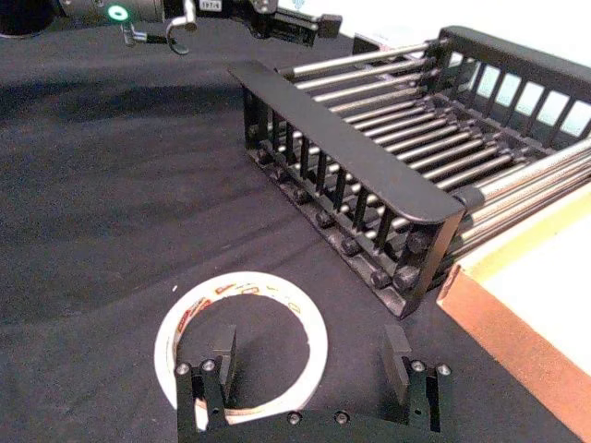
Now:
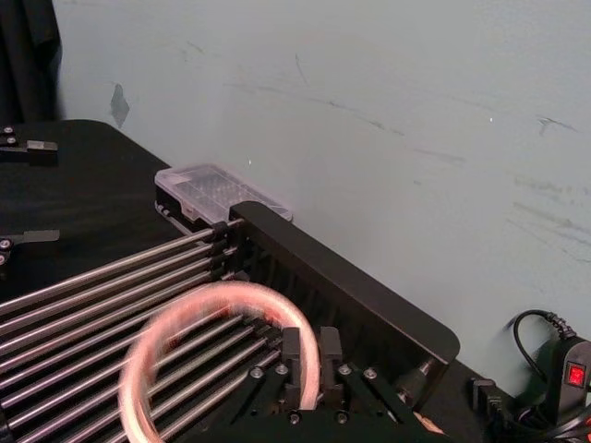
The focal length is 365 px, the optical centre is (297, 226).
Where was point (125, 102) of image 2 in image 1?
out of view
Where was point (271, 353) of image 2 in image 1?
[475, 142]
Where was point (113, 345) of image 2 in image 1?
[355, 125]
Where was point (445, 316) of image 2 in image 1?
out of view
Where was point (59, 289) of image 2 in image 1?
[336, 64]
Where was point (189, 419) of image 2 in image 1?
[423, 164]
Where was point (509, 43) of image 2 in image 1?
out of view
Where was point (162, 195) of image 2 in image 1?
[360, 46]
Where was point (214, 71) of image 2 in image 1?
out of view
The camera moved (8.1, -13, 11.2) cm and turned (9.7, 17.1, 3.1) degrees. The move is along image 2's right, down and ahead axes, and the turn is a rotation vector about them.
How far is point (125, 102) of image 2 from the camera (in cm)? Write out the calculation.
Same point in image 1: out of view, so can't triangulate
Depth ≈ 64.2 cm
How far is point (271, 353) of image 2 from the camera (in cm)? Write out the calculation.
Same point in image 1: (475, 142)
Lens distortion: small
With the camera's turn undone = (475, 142) rotated by (-9.7, -17.1, -3.1) degrees = (349, 204)
Parallax in y = 204 - 353 = -149 px
Pixels from centre = 204 - 226 = -22 px
Depth = (focal length · move down - pixels from centre · move ahead) / parallax = (365 · (-13) - (-22) · 11.2) / (-149) = (-4745 - (-246.4)) / (-149) = -4498.6 / (-149) = 30.2 cm
